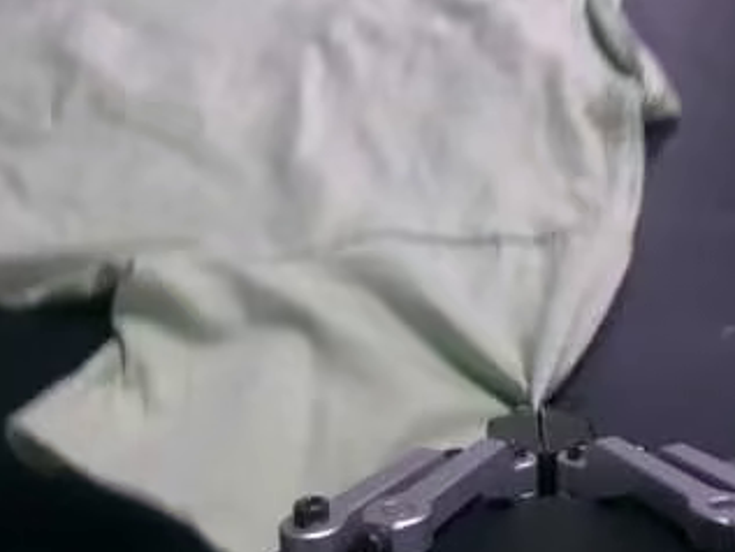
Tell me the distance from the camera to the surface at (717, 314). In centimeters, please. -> The surface at (717, 314) sits about 25.9 cm away.
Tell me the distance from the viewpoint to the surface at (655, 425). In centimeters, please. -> The depth is 22.9 cm.
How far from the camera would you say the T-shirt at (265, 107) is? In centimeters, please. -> Approximately 39.5 cm.
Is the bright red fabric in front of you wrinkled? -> The fabric is wrinkled, but it is a pale greenish-white rather than bright red.
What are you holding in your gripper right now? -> My gripper is pinching part of a pale, light-coloured piece of fabric that looks like a garment.
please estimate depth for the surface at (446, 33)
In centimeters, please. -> Looks like 43.8 cm.
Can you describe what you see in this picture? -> A pale, wrinkled garment lies on a dark surface, with a metallic gripper at the bottom pinching part of the cloth.
